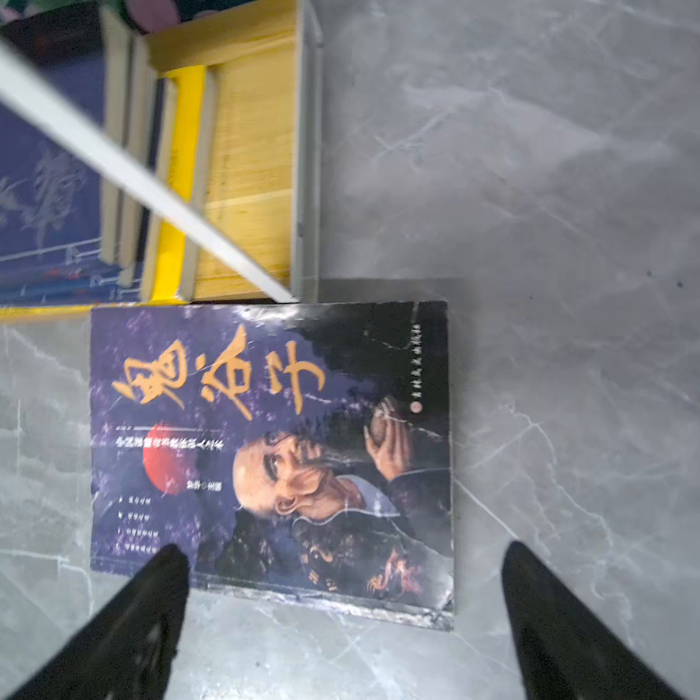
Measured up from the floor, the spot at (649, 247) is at 0.0 cm.
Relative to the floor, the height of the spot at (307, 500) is 1.7 cm.
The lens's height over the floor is 22.3 cm.
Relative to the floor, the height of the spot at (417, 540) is 1.7 cm.
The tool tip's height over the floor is 12.4 cm.
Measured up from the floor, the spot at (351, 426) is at 2.0 cm.
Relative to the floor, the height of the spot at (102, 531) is 1.6 cm.
